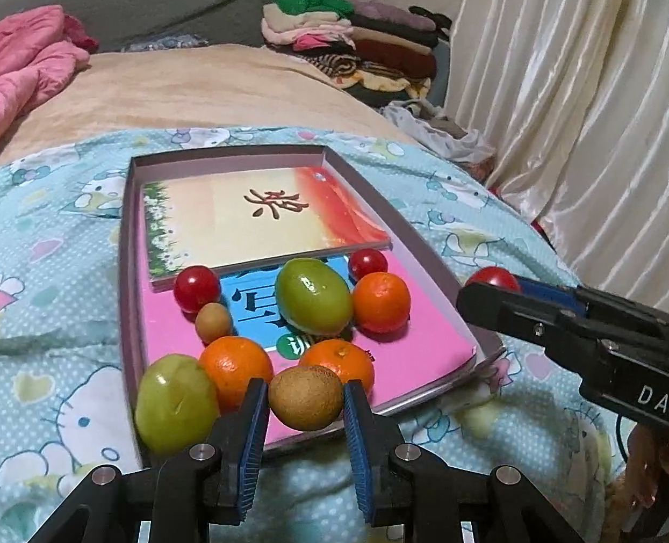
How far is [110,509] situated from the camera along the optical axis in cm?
4.5

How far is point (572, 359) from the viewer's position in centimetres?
9.3

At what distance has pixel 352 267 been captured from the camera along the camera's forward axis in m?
0.248

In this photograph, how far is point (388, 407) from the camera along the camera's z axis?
0.523 ft

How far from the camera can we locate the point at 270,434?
6.08 inches

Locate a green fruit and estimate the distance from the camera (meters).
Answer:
(176, 402), 0.115 meters

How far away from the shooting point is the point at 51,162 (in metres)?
0.280

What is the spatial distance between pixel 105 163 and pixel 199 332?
0.287 meters

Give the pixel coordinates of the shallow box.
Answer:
(130, 237)

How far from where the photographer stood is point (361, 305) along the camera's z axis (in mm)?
212

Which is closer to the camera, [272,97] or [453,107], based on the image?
[272,97]

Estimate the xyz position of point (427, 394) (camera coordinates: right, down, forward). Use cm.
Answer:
(5.1, 6.4, 16.2)

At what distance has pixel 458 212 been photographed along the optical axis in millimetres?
401

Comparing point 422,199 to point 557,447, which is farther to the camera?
point 422,199

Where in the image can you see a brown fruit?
[306, 398]

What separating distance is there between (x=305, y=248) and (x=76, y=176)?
0.914 ft

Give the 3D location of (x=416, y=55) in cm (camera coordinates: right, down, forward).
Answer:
(46.3, -117.8, 148.5)

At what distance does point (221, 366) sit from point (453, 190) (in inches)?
16.40

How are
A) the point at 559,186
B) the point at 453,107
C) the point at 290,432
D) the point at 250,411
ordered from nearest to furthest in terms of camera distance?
the point at 250,411 → the point at 290,432 → the point at 559,186 → the point at 453,107

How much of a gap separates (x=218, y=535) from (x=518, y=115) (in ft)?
5.565
